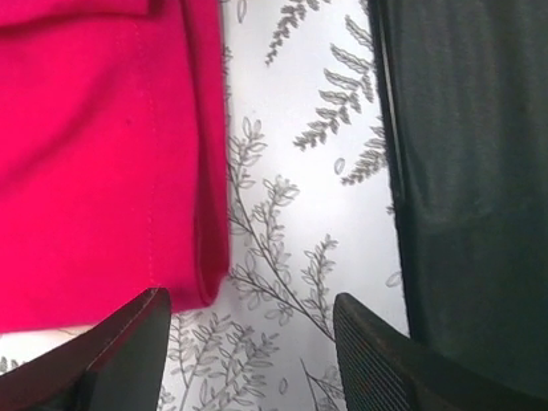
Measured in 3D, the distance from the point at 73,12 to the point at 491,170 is 5.7 inches.
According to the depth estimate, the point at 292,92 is 6.8 inches from the camera.
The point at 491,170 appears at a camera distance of 6.8 inches.
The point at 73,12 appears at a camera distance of 6.6 inches.
